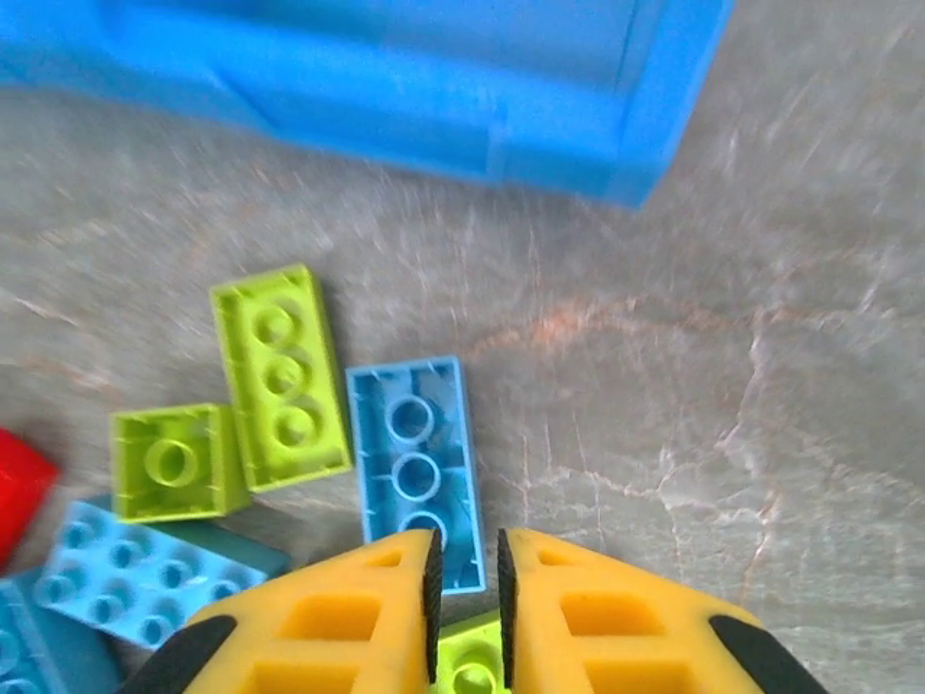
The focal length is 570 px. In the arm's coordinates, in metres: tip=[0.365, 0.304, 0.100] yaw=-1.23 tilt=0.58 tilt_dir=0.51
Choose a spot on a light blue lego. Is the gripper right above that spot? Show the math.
Light blue lego: at (416, 448)
Spot straight below the gripper: (499, 487)
Error right in the picture ≈ -0.022 m
Error up in the picture ≈ 0.012 m
Picture right, in the arm's axes = (cos(yaw), sin(yaw)) = (cos(-1.23), sin(-1.23)) = (0.334, -0.942)
Picture up, in the arm's axes = (-sin(yaw), cos(yaw)) = (0.942, 0.334)
Move = error right × picture right + error up × picture up = -0.022 × (0.334, -0.942) + 0.012 × (0.942, 0.334) = (0.004, 0.025) m
Goal = tip + move = (0.365, 0.304) + (0.004, 0.025) = (0.369, 0.329) m
Length of the move = √(0.004² + 0.025²) = 0.025 m
Lined up (within 0.02 m)? 0.025 ≥ 0.02, so no
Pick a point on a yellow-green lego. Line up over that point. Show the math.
Yellow-green lego: at (470, 673)
Spot straight below the gripper: (499, 487)
Error right in the picture ≈ -0.008 m
Error up in the picture ≈ -0.052 m
Picture right, in the arm's axes = (cos(yaw), sin(yaw)) = (cos(-1.23), sin(-1.23)) = (0.334, -0.942)
Picture up, in the arm's axes = (-sin(yaw), cos(yaw)) = (0.942, 0.334)
Move = error right × picture right + error up × picture up = -0.008 × (0.334, -0.942) + (-0.052) × (0.942, 0.334) = (-0.052, -0.010) m
Goal = tip + move = (0.365, 0.304) + (-0.052, -0.010) = (0.313, 0.294) m
Length of the move = √((-0.052)² + (-0.010)²) = 0.053 m
Already lined up (within 0.02 m)? 0.053 ≥ 0.02, so no
